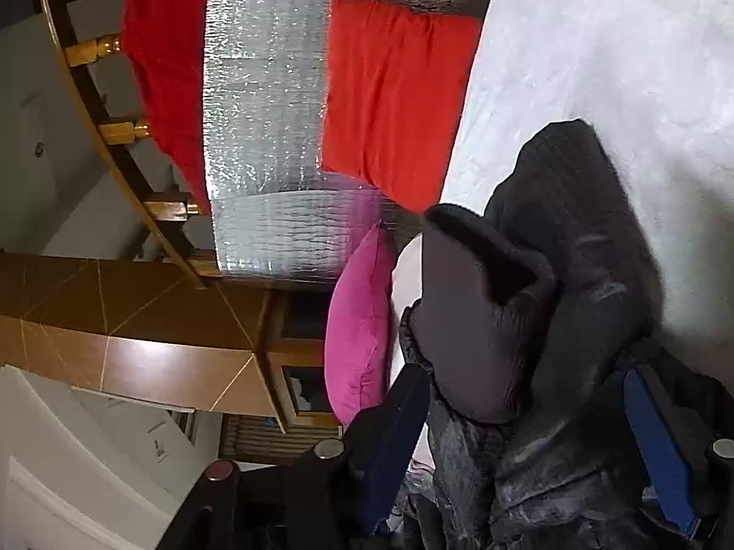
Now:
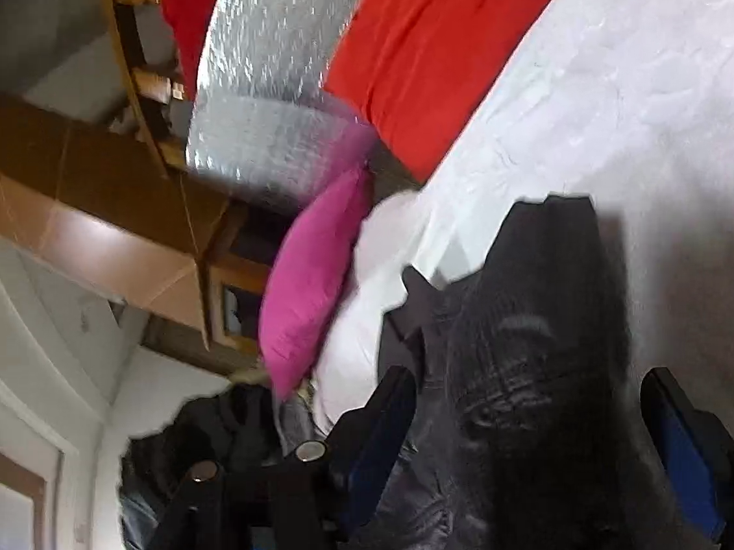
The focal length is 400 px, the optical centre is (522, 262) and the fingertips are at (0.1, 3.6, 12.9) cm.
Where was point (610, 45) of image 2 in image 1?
[523, 53]
